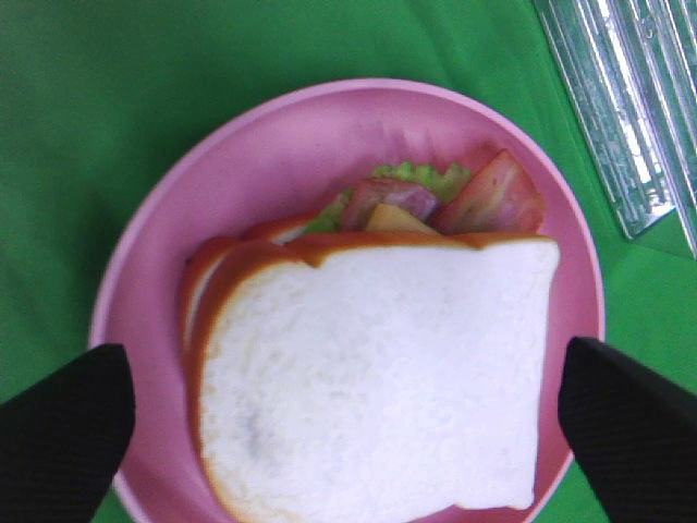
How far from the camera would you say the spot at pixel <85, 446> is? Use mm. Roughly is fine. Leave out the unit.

101

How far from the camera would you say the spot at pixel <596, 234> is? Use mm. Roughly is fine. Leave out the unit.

274

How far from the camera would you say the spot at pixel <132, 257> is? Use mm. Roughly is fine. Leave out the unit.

174

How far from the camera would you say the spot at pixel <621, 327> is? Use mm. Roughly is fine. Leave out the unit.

286

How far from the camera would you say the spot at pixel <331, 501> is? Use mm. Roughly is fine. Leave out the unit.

182

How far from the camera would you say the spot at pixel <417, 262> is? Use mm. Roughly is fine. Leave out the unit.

181

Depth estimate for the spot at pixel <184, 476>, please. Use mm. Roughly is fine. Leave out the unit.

202

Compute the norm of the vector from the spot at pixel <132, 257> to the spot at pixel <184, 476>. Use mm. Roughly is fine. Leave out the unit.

88

